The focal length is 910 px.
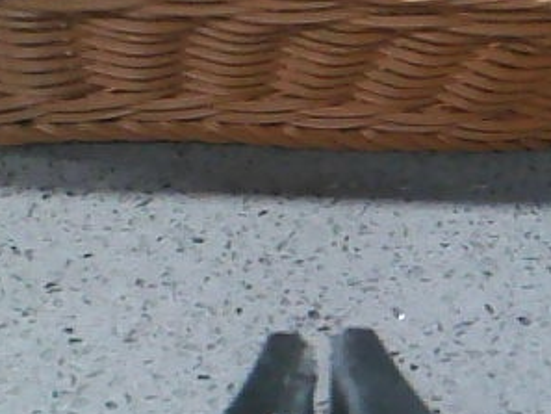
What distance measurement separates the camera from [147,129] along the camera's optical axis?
22.5cm

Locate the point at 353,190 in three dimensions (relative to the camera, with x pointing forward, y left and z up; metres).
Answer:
(0.226, -0.019, 0.004)

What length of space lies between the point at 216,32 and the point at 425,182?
2.80 inches

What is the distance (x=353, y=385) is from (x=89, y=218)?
12.7cm

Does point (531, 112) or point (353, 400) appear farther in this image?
point (531, 112)

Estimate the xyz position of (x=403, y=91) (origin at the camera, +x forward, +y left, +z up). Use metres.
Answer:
(0.208, -0.029, 0.027)

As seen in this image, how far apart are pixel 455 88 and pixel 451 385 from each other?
0.229 ft

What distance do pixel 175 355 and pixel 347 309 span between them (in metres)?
0.04

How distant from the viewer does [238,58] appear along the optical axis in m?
0.20

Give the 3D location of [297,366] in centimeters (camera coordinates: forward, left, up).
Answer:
(10.1, -0.2, -1.7)

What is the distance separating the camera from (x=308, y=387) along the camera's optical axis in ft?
0.32

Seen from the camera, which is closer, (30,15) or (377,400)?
(377,400)

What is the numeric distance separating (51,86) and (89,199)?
0.090 feet

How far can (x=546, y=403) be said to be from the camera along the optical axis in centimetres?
17.4

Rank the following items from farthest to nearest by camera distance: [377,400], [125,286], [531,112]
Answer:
[531,112]
[125,286]
[377,400]

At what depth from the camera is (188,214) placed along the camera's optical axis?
214 millimetres

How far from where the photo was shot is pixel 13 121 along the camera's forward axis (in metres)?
0.22

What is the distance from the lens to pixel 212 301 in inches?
7.55

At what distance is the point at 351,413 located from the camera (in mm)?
90

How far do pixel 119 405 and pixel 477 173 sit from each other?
11.4 centimetres

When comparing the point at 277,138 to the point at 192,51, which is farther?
the point at 277,138

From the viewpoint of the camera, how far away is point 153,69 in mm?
203

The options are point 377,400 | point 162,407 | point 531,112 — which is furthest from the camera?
point 531,112
